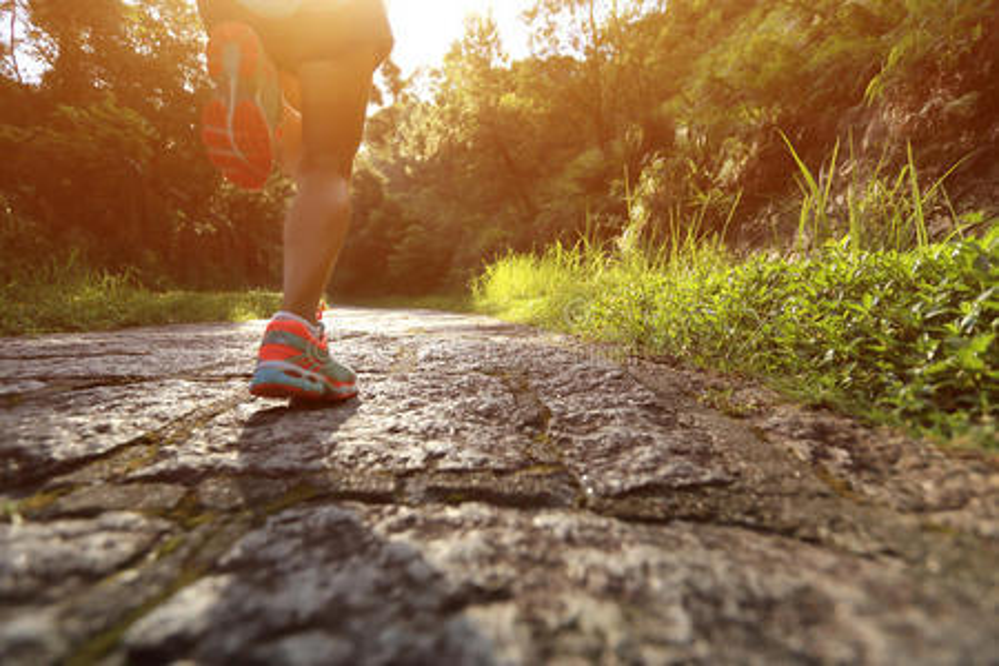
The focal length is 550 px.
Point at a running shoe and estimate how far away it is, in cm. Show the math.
Pixel: (243, 105)
Edge pixels: (236, 23), (247, 187)
Apparent size = √((247 - 236)² + (187 - 23)²) = 164 px
Physical size ≈ 25.0 cm
Distance from the camera = focal length × physical size / apparent size = 550 × 25.0 / 164 = 83.8 cm
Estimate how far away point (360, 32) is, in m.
0.922
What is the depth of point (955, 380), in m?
0.732
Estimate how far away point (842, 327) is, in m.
0.945
